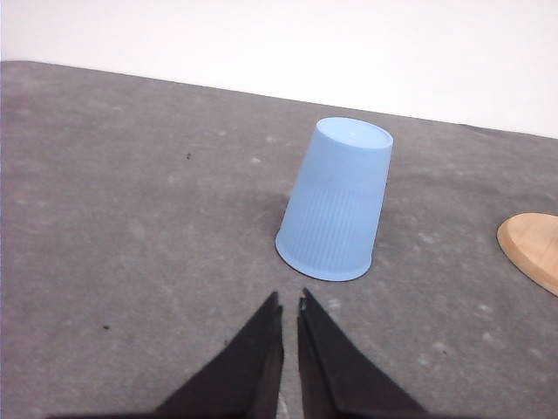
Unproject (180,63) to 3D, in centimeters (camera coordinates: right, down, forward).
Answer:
(-18.5, -24.6, 67.2)

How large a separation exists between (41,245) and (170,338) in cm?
13.1

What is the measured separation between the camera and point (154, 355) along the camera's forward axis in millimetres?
232

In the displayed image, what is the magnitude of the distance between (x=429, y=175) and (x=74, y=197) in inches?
16.27

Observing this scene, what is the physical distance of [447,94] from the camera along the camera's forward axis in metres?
0.716

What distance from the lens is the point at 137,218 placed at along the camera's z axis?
340 mm

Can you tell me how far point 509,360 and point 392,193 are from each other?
226mm

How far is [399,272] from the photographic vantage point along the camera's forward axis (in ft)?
1.111

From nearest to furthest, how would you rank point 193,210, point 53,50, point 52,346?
1. point 52,346
2. point 193,210
3. point 53,50

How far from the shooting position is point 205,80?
688mm

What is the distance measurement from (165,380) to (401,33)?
638 mm

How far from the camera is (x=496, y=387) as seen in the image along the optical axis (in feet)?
0.835

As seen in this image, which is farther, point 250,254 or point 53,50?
point 53,50

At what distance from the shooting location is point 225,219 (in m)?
0.361

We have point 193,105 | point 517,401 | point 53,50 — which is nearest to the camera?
point 517,401

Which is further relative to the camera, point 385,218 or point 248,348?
point 385,218

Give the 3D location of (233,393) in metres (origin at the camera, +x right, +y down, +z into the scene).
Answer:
(-0.011, 0.034, 0.074)

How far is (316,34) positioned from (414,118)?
233 mm

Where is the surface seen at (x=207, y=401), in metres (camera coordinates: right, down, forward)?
(-0.015, 0.034, 0.071)

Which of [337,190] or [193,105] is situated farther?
[193,105]

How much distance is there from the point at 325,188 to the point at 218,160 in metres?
0.212

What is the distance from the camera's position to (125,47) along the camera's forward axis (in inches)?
25.79

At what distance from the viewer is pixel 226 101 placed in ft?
2.100
